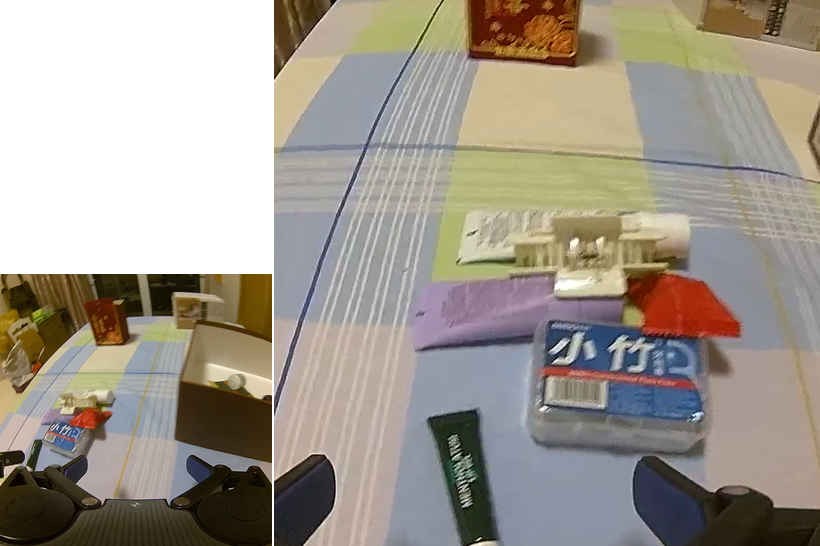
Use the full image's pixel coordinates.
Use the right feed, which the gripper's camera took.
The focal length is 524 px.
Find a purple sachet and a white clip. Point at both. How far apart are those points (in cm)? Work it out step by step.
Purple sachet: pixel (497, 313), depth ~ 27.7 cm
White clip: pixel (584, 257), depth ~ 26.5 cm
Gap across the image ~ 5.3 cm
Depth gap = 27.7 - 26.5 = 1.2 cm
Total distance = sqrt(gap across the image**2 + depth gap**2) = sqrt(5.3**2 + 1.2**2) = 5.4 cm
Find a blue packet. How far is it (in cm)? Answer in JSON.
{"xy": [620, 390], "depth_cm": 23.2}
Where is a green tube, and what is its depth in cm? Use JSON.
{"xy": [467, 485], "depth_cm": 22.7}
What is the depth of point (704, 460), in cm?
24.2
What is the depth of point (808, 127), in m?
0.420
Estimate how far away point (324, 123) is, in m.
0.421
